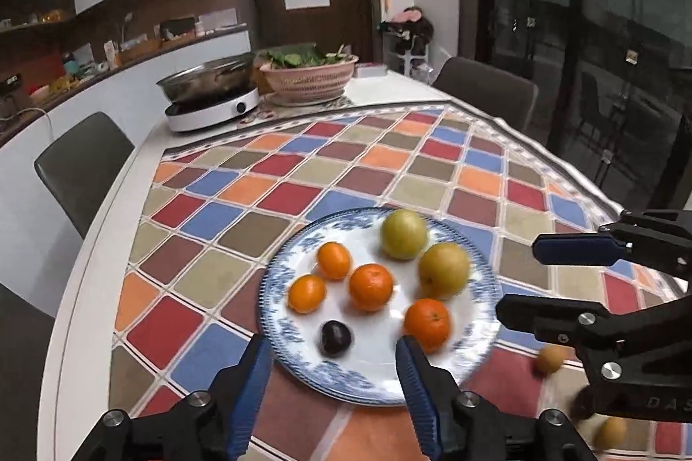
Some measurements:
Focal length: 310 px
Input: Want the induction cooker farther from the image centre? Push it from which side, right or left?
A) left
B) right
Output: B
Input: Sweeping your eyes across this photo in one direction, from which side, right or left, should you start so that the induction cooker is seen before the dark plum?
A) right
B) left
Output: B
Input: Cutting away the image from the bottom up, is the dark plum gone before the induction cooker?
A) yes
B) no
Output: A
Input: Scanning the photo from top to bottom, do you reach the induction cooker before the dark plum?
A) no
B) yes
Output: B
